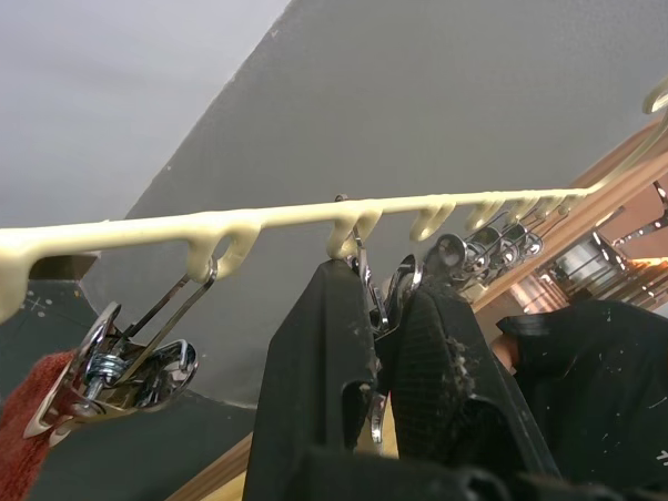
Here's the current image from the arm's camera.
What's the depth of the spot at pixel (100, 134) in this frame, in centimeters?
67.0cm
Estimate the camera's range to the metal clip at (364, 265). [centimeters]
9.6cm
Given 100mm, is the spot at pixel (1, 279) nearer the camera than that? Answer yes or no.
Yes
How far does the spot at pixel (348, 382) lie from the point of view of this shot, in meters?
0.062m
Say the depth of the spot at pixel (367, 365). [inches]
2.5in
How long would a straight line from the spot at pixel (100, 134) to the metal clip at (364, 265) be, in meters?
0.705m
